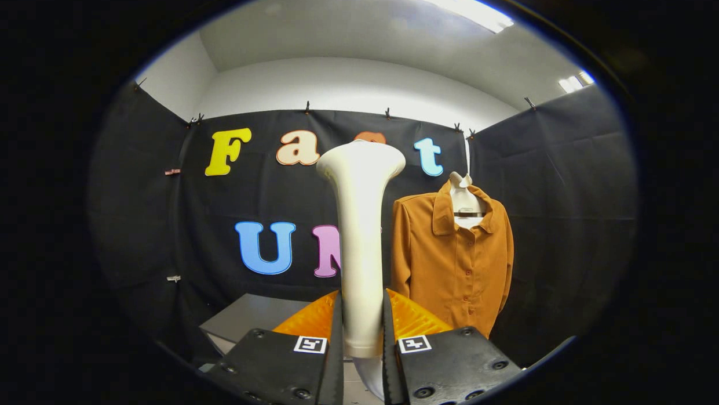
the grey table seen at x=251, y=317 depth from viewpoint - 388 millimeters
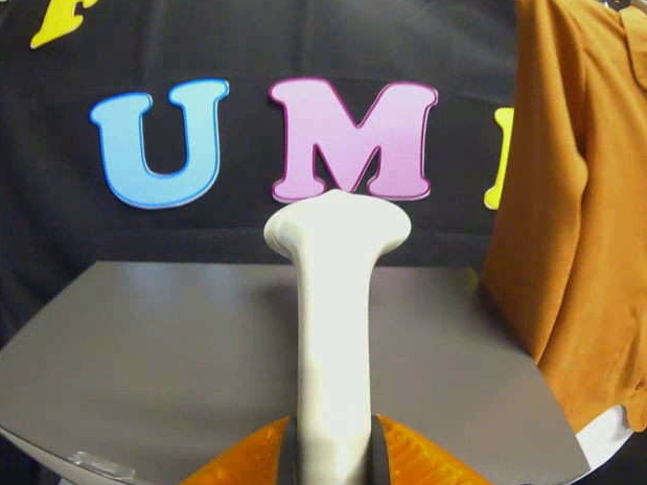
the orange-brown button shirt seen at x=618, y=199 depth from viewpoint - 205 millimeters
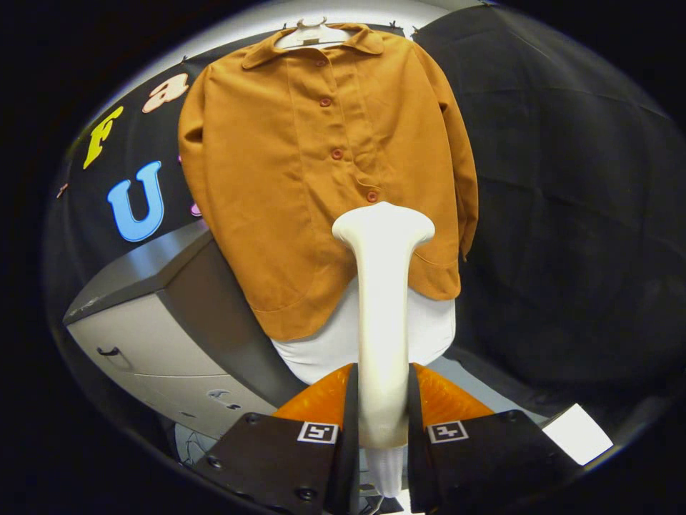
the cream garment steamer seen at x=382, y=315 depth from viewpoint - 132 millimeters
